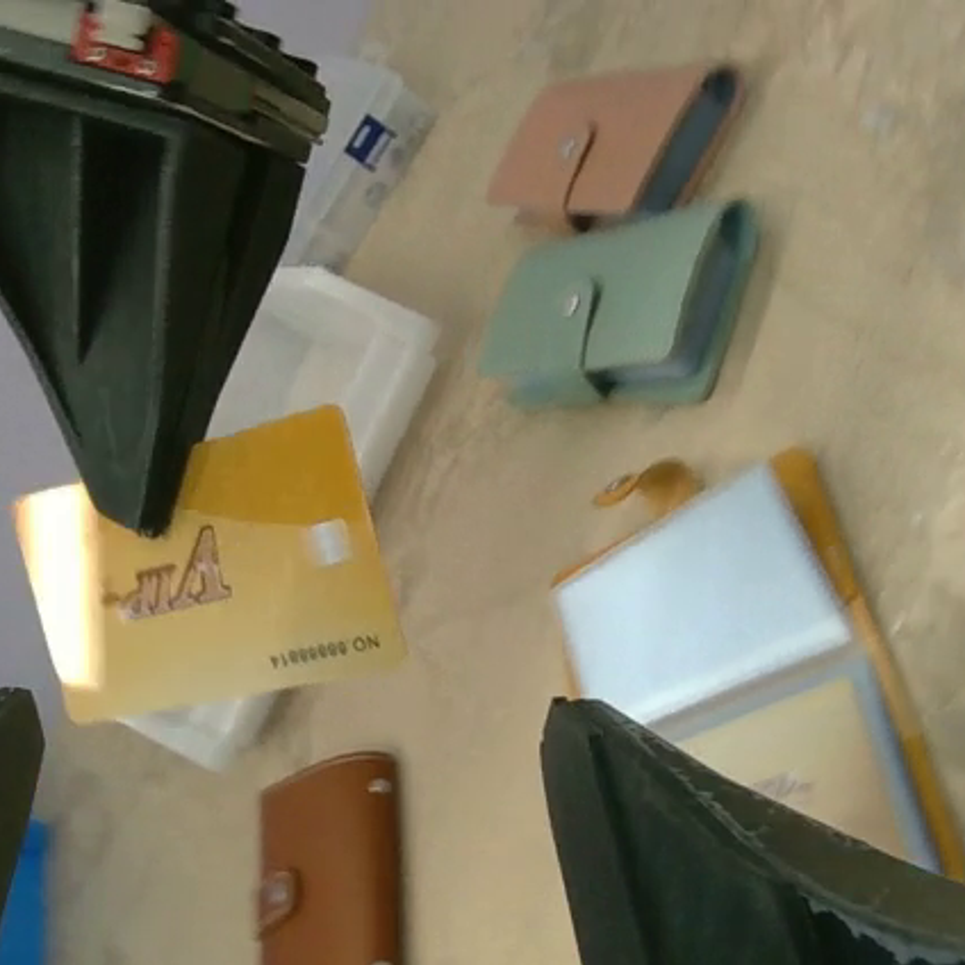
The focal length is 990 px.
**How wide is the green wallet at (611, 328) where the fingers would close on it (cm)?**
6.3 cm

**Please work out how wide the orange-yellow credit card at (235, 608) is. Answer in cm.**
4.7 cm

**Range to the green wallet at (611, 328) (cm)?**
35.7 cm

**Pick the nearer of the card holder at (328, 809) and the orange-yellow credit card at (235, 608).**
the orange-yellow credit card

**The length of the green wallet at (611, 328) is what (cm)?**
9.7 cm

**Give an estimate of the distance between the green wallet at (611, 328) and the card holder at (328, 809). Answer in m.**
0.223 m

